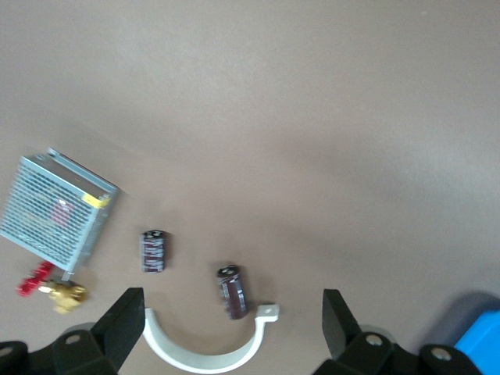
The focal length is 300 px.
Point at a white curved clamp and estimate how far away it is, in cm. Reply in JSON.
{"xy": [207, 363], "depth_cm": 41.5}
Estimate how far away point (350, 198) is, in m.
0.351
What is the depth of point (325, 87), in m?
0.323
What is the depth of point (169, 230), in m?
0.383
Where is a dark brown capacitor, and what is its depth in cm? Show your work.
Pixel: (234, 293)
Endpoints: (227, 266), (238, 319)
Apparent size = √((238 − 227)² + (319 − 266)²) = 54 px
Actual size ≈ 6.7 cm
Depth = focal length × actual size / apparent size = 300 × 6.7 / 54 = 37.2 cm
